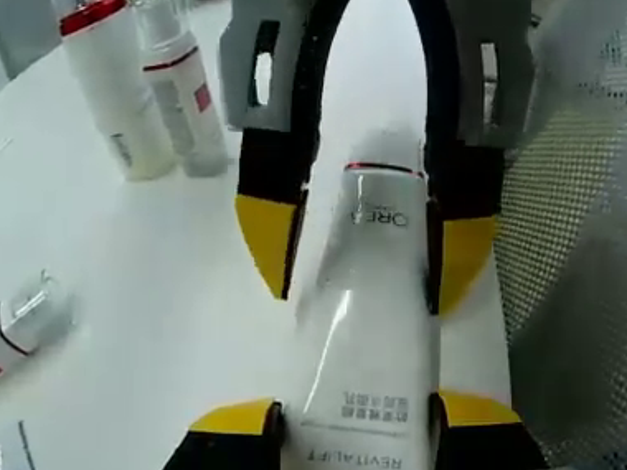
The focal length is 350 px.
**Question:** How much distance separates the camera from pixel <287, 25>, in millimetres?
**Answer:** The camera is 87 mm from pixel <287, 25>.

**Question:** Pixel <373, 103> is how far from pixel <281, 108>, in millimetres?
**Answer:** Around 193 mm.

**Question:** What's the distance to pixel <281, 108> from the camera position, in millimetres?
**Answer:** I'd say 99 mm.

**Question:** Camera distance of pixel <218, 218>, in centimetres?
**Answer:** It's 20.0 cm away.

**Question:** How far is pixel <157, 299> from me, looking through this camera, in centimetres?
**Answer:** Roughly 16.7 cm from the viewpoint.

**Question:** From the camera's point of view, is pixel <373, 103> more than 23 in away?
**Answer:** No

